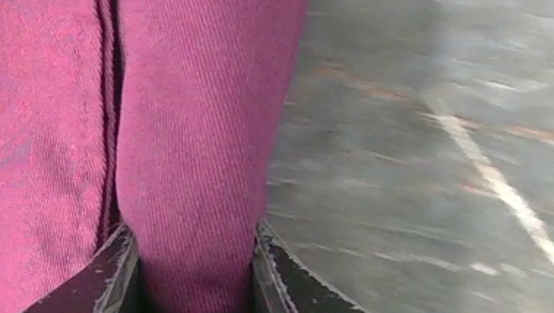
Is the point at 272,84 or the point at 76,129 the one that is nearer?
the point at 272,84

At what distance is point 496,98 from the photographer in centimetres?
17.9

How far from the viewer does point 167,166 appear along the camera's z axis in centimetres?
12.3

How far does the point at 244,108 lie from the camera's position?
0.127 meters

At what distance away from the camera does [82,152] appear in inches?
6.95

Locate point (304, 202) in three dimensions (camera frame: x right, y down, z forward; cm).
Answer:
(0.7, 1.4, 18.9)

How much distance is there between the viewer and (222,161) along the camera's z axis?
0.123 meters

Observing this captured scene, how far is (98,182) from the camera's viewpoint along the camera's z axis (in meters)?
0.173

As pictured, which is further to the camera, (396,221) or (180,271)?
(396,221)

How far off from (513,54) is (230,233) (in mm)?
101

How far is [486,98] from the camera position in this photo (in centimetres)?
17.9

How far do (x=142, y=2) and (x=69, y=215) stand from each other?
2.91 inches

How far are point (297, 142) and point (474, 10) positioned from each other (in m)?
0.060

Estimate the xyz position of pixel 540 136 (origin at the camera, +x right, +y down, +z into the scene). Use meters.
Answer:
(0.069, -0.005, 0.176)

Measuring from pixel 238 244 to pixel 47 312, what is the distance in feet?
0.145

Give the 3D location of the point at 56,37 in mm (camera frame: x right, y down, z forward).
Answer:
(-65, -35, 180)

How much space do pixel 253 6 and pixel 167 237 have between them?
5.1 cm

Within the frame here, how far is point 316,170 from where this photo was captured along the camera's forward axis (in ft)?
0.617

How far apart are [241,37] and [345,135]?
0.216 feet

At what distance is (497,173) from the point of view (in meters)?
0.178

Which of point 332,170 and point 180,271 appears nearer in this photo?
point 180,271
